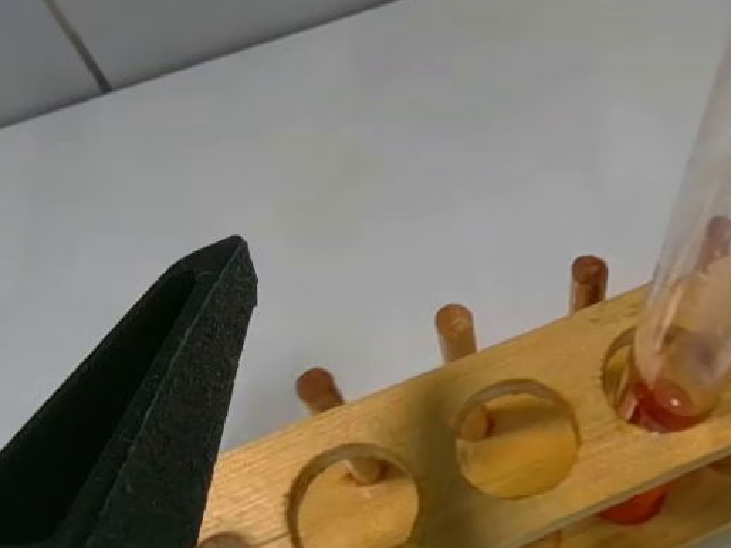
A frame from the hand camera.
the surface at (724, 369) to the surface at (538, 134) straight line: 17.2 centimeters
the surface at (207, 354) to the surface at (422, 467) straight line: 6.6 centimeters
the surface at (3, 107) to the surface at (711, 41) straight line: 25.1 centimeters
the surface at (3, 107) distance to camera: 34.7 centimeters
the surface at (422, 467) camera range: 16.2 centimeters
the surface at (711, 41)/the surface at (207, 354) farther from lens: the surface at (711, 41)
